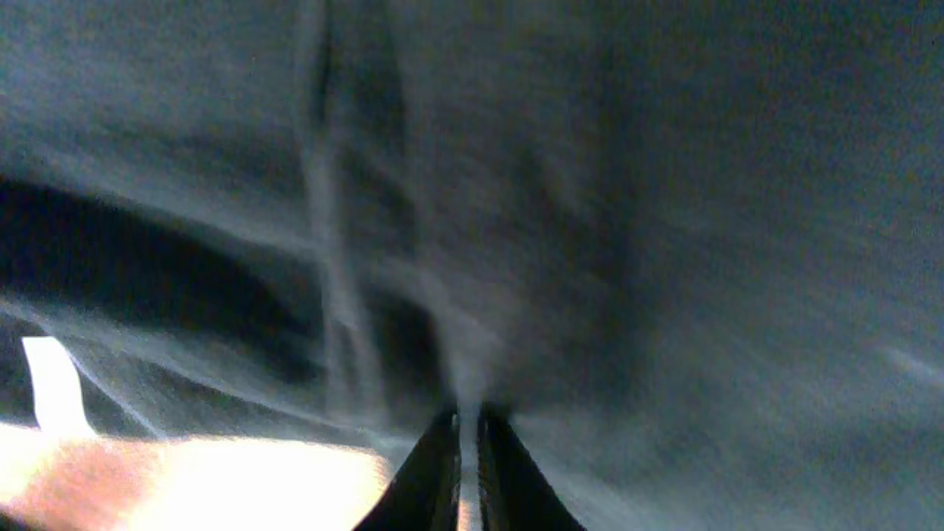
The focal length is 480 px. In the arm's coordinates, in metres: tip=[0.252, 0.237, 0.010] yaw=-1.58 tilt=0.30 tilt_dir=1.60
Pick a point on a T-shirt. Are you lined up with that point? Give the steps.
T-shirt: at (375, 213)
Going straight down, the gripper lands at: (480, 406)
Error right in the image: about -0.019 m
Error up in the image: about 0.043 m
Image right, in the arm's axes = (cos(yaw), sin(yaw)) = (cos(-1.58), sin(-1.58)) = (-0.009, -1.000)
Image up, in the arm's axes = (-sin(yaw), cos(yaw)) = (1.000, -0.009)
Move = error right * image right + error up * image up = -0.019 * (-0.009, -1.000) + 0.043 * (1.000, -0.009) = (0.043, 0.019) m
New position = tip + move = (0.252, 0.237) + (0.043, 0.019) = (0.295, 0.256) m
Length of the move = sqrt(0.043^2 + 0.019^2) = 0.047 m
Lined up (within 0.02 m)? 0.047 >= 0.02, so no
